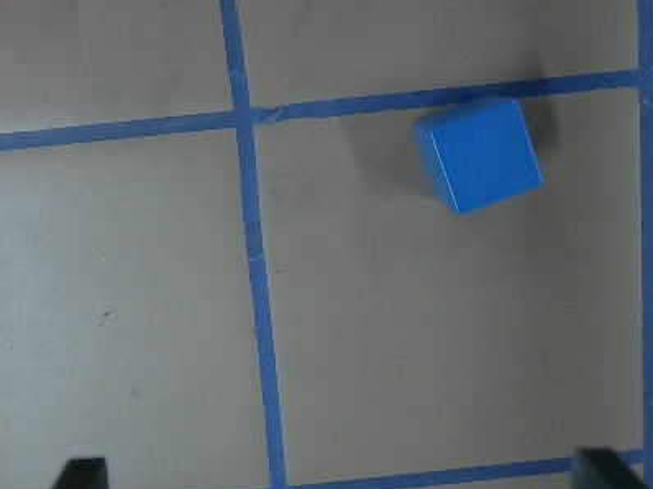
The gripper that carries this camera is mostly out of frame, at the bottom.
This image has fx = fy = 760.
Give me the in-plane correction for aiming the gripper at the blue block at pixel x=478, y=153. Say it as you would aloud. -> ninety-one millimetres to the right and fifty-three millimetres up
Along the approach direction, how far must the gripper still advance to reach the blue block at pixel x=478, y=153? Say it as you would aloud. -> two hundred forty-six millimetres
